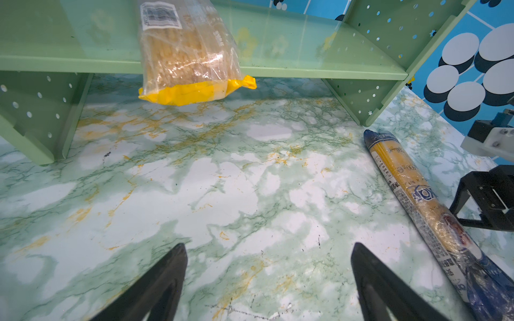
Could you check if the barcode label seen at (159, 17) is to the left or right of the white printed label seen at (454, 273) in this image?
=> left
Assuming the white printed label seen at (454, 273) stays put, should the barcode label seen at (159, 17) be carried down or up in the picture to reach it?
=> down
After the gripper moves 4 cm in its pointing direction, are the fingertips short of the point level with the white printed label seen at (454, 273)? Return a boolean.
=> True
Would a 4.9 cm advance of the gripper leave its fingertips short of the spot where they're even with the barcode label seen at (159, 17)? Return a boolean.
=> True
